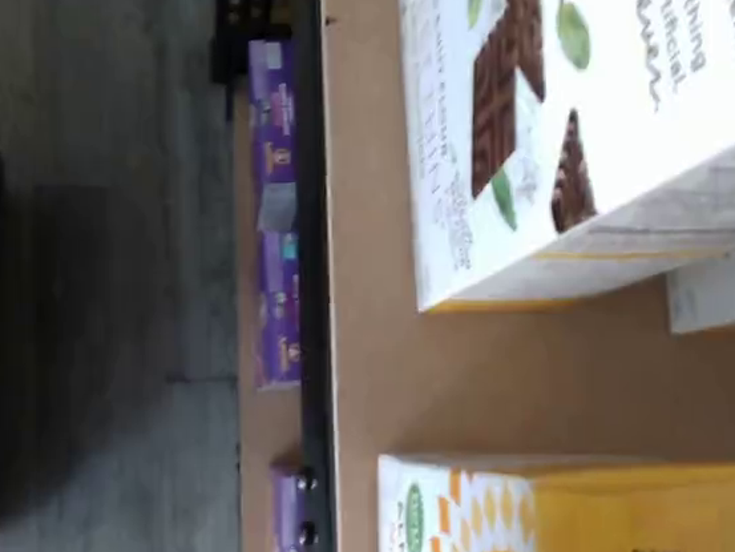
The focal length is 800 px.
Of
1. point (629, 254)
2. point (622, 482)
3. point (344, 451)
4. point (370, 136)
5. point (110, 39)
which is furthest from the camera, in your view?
point (110, 39)

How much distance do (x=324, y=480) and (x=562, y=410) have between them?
88 mm

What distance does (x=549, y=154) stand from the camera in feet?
0.546

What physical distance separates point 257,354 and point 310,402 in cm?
51.0

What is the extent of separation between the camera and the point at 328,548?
28.3cm

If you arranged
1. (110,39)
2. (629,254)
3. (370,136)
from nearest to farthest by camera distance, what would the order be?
(629,254), (370,136), (110,39)

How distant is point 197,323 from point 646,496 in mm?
892

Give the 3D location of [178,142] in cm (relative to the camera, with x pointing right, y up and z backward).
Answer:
(-24.2, 17.0, -103.4)

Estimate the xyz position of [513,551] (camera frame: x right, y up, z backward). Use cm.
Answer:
(2.6, -4.8, -14.1)

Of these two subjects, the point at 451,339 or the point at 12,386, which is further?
the point at 12,386

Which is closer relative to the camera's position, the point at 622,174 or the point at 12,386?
the point at 622,174

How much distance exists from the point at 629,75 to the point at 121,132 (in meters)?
0.966

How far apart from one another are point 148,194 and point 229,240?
11.5 centimetres

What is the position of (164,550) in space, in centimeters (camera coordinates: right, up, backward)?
(-23.6, -31.8, -92.7)

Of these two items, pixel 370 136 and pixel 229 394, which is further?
pixel 229 394

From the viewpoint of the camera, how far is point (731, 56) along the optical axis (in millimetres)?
111

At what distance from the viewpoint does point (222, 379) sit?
3.220ft

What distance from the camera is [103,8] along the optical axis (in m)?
1.052

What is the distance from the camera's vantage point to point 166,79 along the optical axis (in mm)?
1049

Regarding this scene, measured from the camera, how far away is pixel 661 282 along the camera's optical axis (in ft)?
0.973

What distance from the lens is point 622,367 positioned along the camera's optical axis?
0.287 m

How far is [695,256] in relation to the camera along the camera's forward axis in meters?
0.194

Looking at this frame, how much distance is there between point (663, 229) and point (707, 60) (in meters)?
0.050
